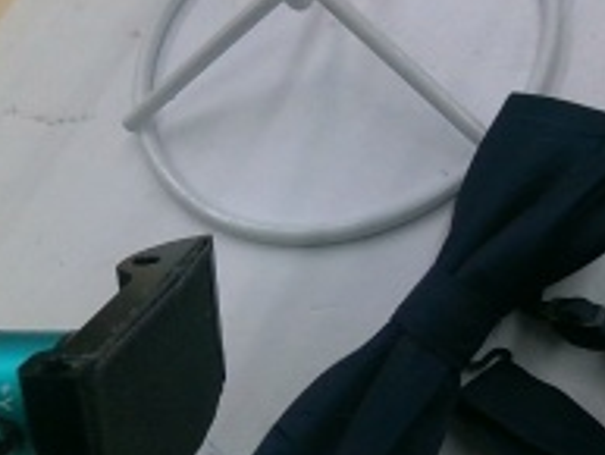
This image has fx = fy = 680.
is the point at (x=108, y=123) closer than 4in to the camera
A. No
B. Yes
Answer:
A
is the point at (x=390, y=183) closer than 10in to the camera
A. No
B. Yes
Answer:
B
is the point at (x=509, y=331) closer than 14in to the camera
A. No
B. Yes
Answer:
B
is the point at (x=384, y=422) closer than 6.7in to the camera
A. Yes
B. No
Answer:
A
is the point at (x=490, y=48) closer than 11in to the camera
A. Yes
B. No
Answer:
A
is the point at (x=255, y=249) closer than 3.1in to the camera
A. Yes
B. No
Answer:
B
